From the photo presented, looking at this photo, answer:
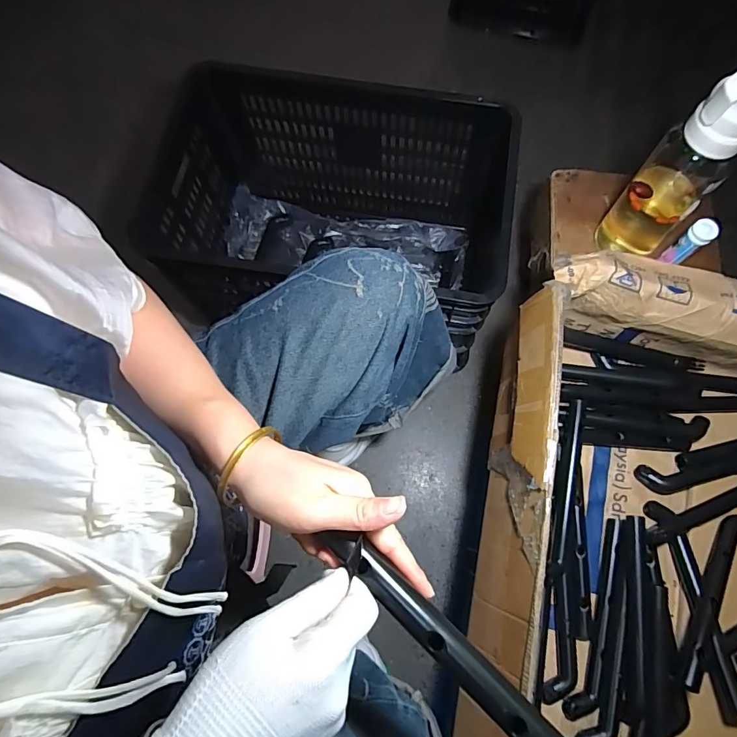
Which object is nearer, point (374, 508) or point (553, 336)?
point (374, 508)

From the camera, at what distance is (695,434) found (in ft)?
1.845

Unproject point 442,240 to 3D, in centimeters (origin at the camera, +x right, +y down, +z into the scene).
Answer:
(15.7, -26.0, 91.6)

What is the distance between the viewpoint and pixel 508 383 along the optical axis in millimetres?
609

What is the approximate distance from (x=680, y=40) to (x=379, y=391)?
1147 mm

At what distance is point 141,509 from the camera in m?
0.228

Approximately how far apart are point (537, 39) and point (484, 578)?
126.7 centimetres

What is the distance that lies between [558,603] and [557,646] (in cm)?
5.3

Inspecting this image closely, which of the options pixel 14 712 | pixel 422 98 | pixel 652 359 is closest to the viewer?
pixel 14 712

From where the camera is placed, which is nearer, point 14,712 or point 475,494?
point 14,712

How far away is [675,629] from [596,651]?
0.110 metres

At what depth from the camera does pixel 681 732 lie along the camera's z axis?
18.67 inches

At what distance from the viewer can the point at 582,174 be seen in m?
0.721

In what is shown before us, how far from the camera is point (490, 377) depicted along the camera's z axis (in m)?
0.880

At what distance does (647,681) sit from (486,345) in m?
0.600

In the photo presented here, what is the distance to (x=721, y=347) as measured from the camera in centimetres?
54.4

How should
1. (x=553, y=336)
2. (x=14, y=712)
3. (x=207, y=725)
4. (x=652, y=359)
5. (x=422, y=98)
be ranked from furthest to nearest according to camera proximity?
(x=422, y=98) → (x=652, y=359) → (x=553, y=336) → (x=207, y=725) → (x=14, y=712)

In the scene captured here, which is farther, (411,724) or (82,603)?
(411,724)

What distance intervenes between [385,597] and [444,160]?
32.04 inches

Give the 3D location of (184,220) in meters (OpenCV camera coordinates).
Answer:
(-0.310, -0.250, 0.790)

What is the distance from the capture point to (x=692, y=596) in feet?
1.641

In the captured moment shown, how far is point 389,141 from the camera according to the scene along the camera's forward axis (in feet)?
2.795

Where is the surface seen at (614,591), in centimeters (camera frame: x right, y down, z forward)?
(32.3, 29.2, 53.1)
